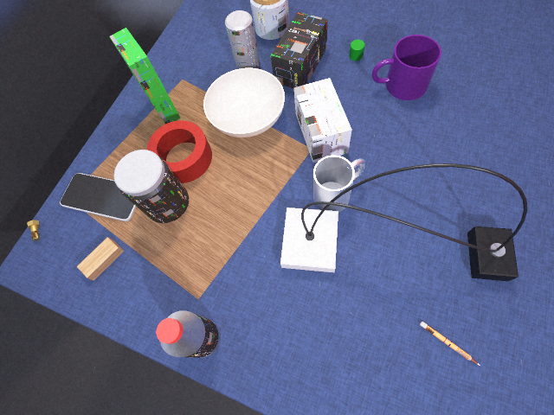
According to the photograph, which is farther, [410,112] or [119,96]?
[119,96]

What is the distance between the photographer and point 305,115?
2.131 ft

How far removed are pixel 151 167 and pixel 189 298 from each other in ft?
0.758

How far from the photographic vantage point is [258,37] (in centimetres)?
84.7

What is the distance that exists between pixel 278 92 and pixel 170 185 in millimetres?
301

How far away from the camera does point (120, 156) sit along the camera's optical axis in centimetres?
74.9

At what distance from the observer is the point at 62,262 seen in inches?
26.28

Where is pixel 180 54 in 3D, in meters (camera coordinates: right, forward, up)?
(-0.228, 0.850, 0.363)

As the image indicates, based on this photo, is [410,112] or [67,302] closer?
[67,302]

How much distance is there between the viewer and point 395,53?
67.6cm

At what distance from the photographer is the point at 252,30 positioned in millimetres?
700

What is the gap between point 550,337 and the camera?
1.782ft

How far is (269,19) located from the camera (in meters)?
0.782

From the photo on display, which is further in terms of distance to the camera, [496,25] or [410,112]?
[496,25]

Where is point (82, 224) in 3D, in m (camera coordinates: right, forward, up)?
(-0.376, 0.695, -0.033)

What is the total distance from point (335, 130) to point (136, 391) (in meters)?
1.204

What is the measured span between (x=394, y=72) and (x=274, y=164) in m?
0.293
